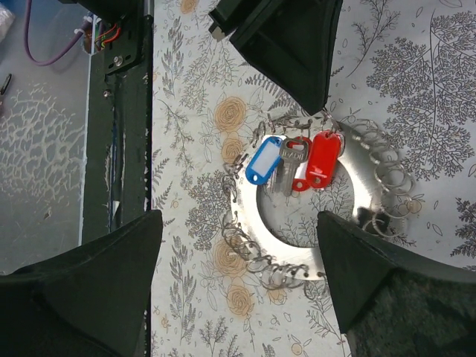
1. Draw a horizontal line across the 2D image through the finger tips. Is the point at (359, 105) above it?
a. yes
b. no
a
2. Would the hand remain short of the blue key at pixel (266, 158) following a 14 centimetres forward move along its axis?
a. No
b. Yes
a
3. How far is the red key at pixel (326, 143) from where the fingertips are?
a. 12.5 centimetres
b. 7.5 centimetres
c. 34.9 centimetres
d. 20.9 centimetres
a
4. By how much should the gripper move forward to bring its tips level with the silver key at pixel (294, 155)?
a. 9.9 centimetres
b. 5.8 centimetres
a
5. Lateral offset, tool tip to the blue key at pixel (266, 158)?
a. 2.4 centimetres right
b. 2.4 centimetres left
a
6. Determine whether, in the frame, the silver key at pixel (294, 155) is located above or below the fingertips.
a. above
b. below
a
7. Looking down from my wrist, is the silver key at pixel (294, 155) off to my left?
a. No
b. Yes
a
